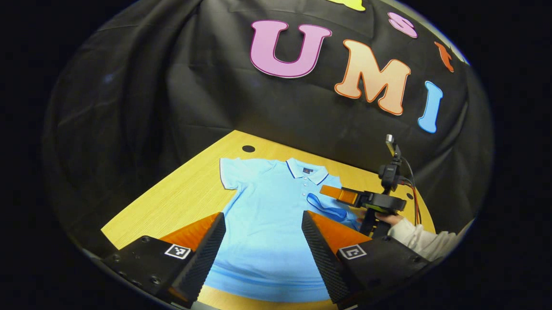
Q: Could you estimate how far the wooden table @ [185, 191] is from the camera? Roughly is fine.
A: approximately 13 in
Q: does the light blue polo shirt @ [266, 215] exceed 7.4 in in distance from the camera
(yes/no)
A: yes
Q: How far back from the lens is the spot at [245, 191]? Roughly is fine.
A: approximately 16 in
Q: which is deeper the spot at [298, 238] or the black cloth wall @ [199, 81]
A: the black cloth wall @ [199, 81]
Q: Quick one: depth of the spot at [238, 42]? Roughly is fine.
A: approximately 18 in
Q: From the camera's point of view, how much farther is the spot at [179, 85] than the spot at [177, 180]? Roughly is fine.
A: approximately 8 in
Q: Quick one: depth of the spot at [299, 161]? Roughly is fine.
A: approximately 23 in
Q: What's the depth to the spot at [319, 122]? Roughly is fine.
A: approximately 23 in
